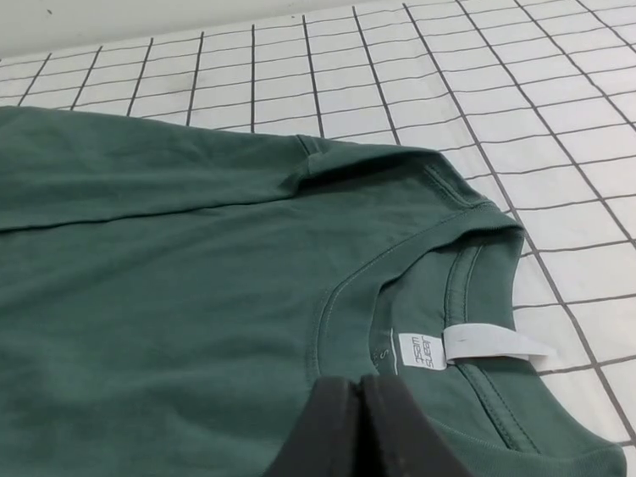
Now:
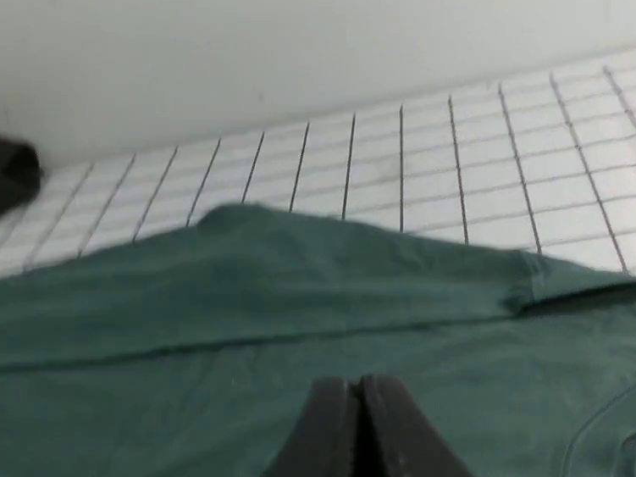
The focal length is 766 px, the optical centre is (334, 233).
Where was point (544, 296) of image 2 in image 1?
[320, 169]
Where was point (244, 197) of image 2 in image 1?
[17, 105]
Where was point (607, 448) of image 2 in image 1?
[368, 295]
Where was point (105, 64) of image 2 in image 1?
out of view
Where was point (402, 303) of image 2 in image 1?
[176, 187]
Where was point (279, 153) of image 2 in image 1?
[63, 71]
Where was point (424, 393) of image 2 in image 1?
[188, 262]
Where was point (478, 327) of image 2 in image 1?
[253, 205]
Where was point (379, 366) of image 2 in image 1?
[143, 242]
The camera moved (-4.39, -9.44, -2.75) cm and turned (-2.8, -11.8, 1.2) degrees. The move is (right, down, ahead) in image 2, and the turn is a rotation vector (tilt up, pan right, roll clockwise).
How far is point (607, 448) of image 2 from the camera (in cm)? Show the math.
Same point in image 1: (368, 295)
Lens distortion: small
Without the rotation = (368, 295) rotated by (2.8, 11.8, -1.2) degrees = (530, 256)
Shift in y = 256 - 448 = -192 px
Pixels from centre = 256 - 233 = 23 px
Depth = (focal length * move down - pixels from centre * move ahead) / shift = (766 * (-9.44) - 23 * (-2.75)) / (-192) = (-7231.04 - (-63.25)) / (-192) = -7167.79 / (-192) = 37.3 cm
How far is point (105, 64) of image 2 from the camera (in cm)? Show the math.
Same point in image 1: out of view, so can't triangulate
Estimated depth ~ 73.6 cm
